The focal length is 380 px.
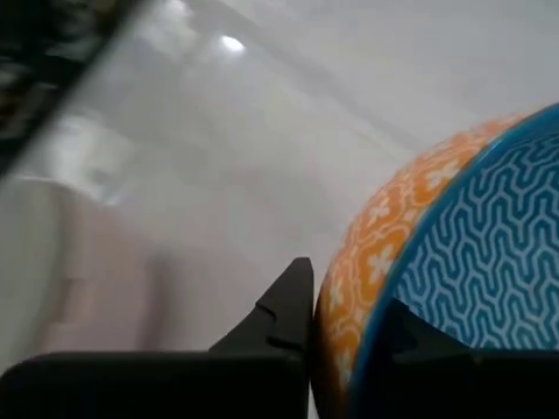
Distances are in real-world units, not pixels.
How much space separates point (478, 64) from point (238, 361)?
227 mm

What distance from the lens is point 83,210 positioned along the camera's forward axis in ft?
0.783

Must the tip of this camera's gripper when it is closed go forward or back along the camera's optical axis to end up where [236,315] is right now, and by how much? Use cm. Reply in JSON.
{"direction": "forward", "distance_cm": 12.6}

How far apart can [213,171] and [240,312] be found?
0.117 meters

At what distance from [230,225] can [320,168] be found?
0.076 m

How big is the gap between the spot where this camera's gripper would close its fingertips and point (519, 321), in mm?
68

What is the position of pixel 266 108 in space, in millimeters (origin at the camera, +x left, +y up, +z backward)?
(10, 78, -292)

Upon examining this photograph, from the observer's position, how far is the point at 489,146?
7.0 centimetres

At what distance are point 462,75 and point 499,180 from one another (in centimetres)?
12.2

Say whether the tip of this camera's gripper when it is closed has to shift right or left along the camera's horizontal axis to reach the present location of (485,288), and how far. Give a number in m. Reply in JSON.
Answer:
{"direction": "right", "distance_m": 0.054}

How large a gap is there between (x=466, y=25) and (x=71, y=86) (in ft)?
1.773

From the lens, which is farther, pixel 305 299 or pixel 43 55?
pixel 43 55

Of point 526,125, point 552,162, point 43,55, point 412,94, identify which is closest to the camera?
point 526,125

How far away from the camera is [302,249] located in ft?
0.744

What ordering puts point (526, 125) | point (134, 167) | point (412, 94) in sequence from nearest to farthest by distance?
point (526, 125) < point (412, 94) < point (134, 167)

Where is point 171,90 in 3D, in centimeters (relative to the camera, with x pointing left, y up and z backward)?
(10.9, 12.1, -38.4)

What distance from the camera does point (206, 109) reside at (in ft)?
1.100

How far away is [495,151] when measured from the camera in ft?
0.230

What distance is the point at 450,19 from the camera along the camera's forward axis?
8.97 inches

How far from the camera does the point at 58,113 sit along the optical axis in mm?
545

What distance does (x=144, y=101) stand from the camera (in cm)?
40.6

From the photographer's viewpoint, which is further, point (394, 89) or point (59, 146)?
point (59, 146)

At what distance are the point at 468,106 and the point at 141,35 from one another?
428mm

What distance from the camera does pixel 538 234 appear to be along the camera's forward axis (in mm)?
118

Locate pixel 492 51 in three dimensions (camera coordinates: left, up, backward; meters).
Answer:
(-0.117, 0.087, -0.205)

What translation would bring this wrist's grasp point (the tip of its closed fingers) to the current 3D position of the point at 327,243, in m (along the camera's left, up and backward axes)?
(-0.016, -0.001, -0.110)

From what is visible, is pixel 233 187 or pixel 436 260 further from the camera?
pixel 233 187
